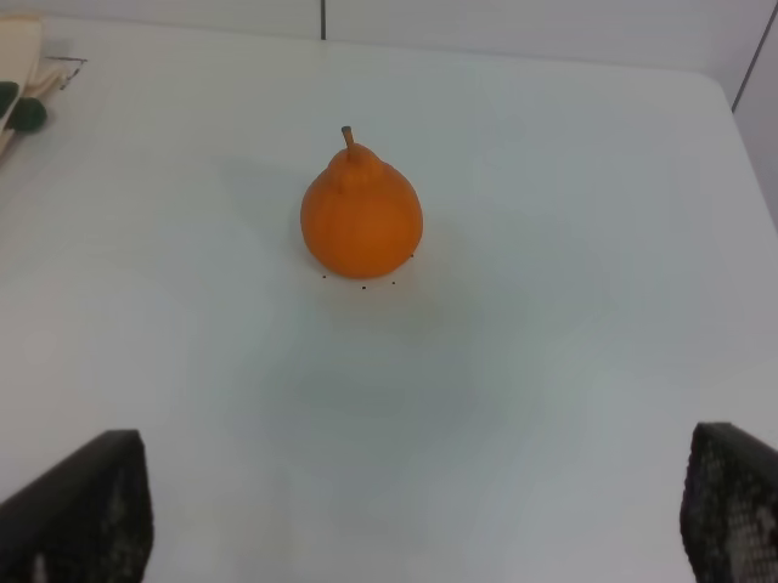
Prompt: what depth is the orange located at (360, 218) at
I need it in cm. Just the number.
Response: 42.0

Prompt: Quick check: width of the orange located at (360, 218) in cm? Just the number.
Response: 7.5

